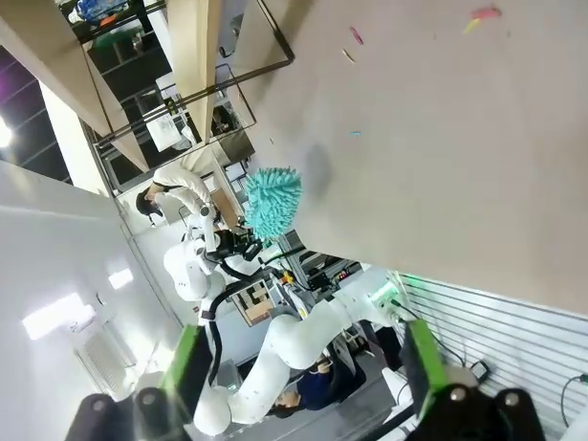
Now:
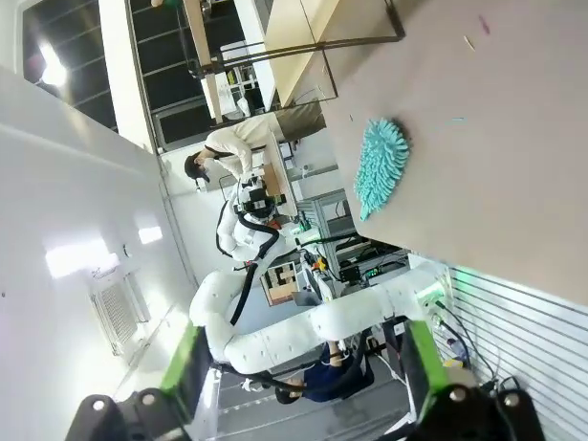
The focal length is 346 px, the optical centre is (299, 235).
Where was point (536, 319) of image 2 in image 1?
[489, 305]
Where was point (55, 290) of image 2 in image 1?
[39, 352]
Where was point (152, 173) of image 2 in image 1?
[111, 217]
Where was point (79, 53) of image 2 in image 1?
[19, 110]
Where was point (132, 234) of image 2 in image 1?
[103, 282]
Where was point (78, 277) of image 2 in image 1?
[59, 336]
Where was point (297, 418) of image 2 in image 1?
[302, 429]
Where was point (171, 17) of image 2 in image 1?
[104, 58]
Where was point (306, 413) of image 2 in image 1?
[309, 423]
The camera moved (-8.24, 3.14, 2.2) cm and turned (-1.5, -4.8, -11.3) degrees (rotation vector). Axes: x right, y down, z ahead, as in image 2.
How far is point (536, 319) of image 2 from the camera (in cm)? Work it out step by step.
Same point in image 1: (489, 305)
Lens distortion: too large to triangulate
Depth ≈ 57.5 cm
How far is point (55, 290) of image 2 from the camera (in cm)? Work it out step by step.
Same point in image 1: (39, 352)
Lens distortion: too large to triangulate
Depth ≈ 209.8 cm
